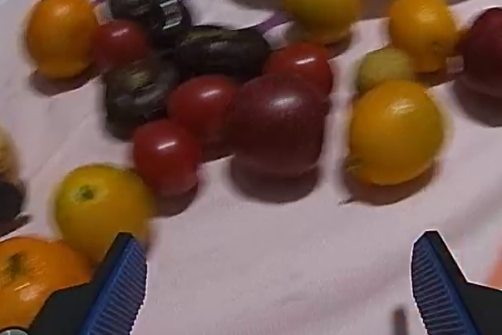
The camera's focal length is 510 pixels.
> To put the plain yellow fruit at 395,131 where the orange at 21,270 is, should it go right or left in the photo?
left
> If you start at the orange at 21,270 and move toward the plain yellow fruit at 395,131 in the picture, do you go down or up?
up
> Hey, can you tell me if the plain yellow fruit at 395,131 is wider than 8 cm? (yes/no)
no
